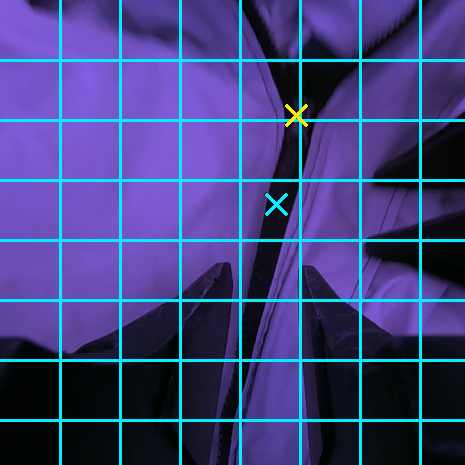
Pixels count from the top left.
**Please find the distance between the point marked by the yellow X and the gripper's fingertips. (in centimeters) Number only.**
10.2

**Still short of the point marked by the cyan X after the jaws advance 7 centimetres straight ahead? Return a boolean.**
false

